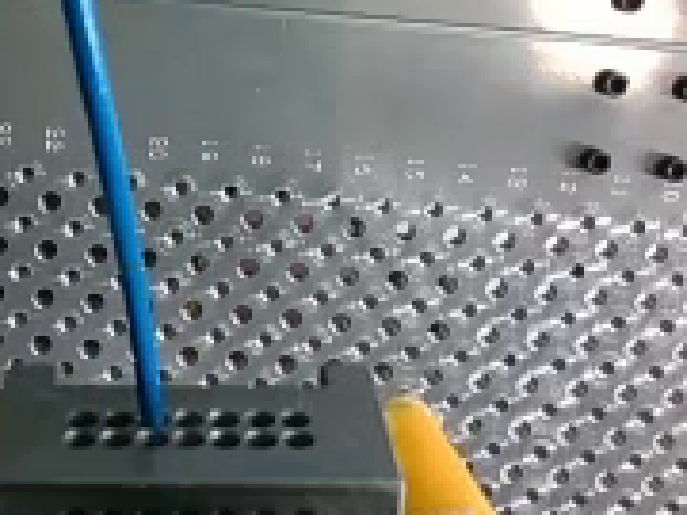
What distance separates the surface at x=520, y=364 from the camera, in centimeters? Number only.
48.5
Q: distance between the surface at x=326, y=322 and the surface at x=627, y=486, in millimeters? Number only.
150
